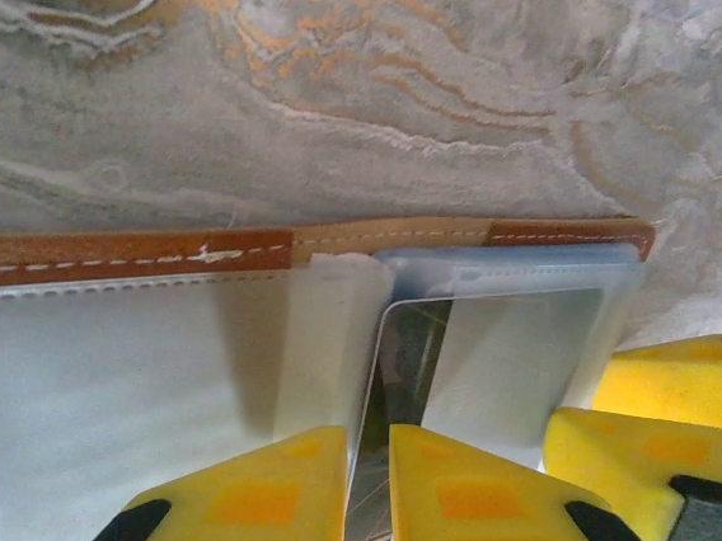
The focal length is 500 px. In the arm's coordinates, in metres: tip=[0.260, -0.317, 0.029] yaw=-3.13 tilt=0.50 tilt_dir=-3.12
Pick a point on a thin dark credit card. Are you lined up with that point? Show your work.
Thin dark credit card: pixel (402, 360)
Going straight down, the gripper lands at: (361, 444)
Offset right in the picture: about 0.008 m
Offset up in the picture: about 0.016 m
Picture right, in the arm's axes = (cos(yaw), sin(yaw)) = (cos(-3.13), sin(-3.13)) = (-1.000, -0.012)
Picture up, in the arm's axes = (-sin(yaw), cos(yaw)) = (0.012, -1.000)
Move = offset right * picture right + offset up * picture up = 0.008 * (-1.000, -0.012) + 0.016 * (0.012, -1.000) = (-0.008, -0.016) m
New position = tip + move = (0.260, -0.317) + (-0.008, -0.016) = (0.252, -0.333) m
Length of the move = sqrt((-0.008)^2 + (-0.016)^2) = 0.018 m
Lined up (within 0.02 m)? 0.018 < 0.02, so yes
